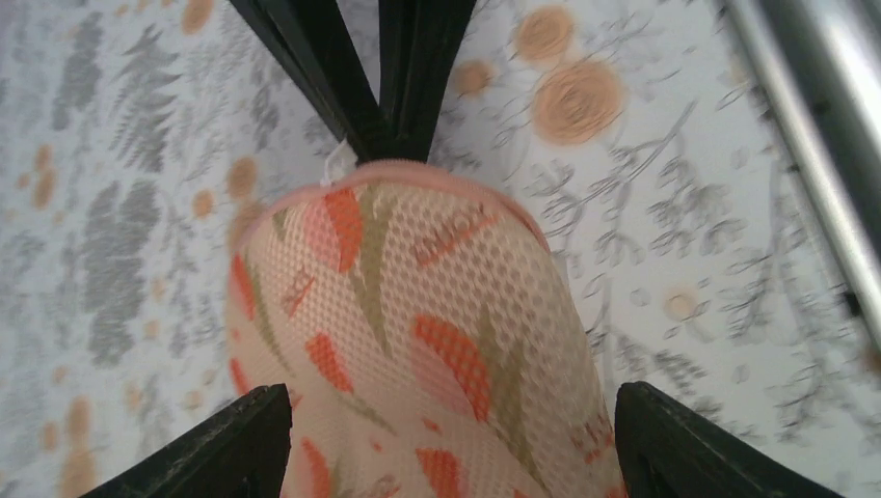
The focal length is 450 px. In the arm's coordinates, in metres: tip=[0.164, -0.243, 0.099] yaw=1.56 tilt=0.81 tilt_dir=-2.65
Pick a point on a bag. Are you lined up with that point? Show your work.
Bag: at (415, 311)
Going straight down, the gripper lands at: (474, 405)
Error right in the picture ≈ -0.013 m
Error up in the picture ≈ 0.022 m
Picture right, in the arm's axes = (cos(yaw), sin(yaw)) = (cos(1.56), sin(1.56)) = (0.011, 1.000)
Picture up, in the arm's axes = (-sin(yaw), cos(yaw)) = (-1.000, 0.011)
Move = error right · picture right + error up · picture up = -0.013 · (0.011, 1.000) + 0.022 · (-1.000, 0.011) = (-0.022, -0.013) m
New position = tip + move = (0.164, -0.243) + (-0.022, -0.013) = (0.142, -0.256) m
Distance to move = √((-0.022)² + (-0.013)²) = 0.026 m
Lined up (within 0.02 m)? 0.026 ≥ 0.02, so no
